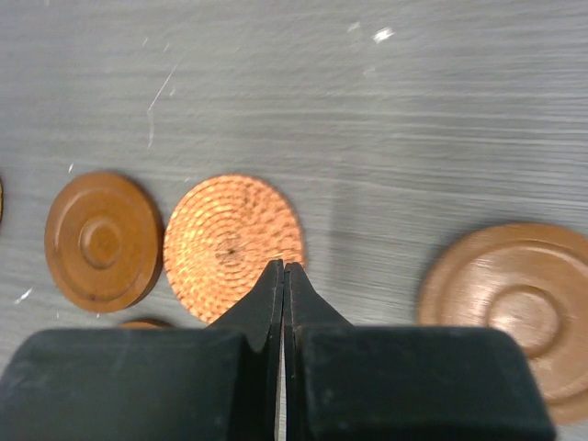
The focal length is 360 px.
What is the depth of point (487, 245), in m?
0.198
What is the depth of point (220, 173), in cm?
25.7
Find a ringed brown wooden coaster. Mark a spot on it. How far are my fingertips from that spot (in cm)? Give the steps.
Where the fingertips would meet: pixel (283, 268), depth ≈ 14.9 cm
Ringed brown wooden coaster: pixel (103, 229), depth ≈ 27.9 cm
Ahead = object depth - fingertip depth = 27.9 - 14.9 = 13.0 cm
Right of the fingertips ≈ -14.2 cm
Down from the fingertips ≈ -1.4 cm
Distance = √(ahead² + right² + down²) = √(13.0² + (-14.2)² + (-1.4)²) = 19.3 cm
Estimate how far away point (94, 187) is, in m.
0.278
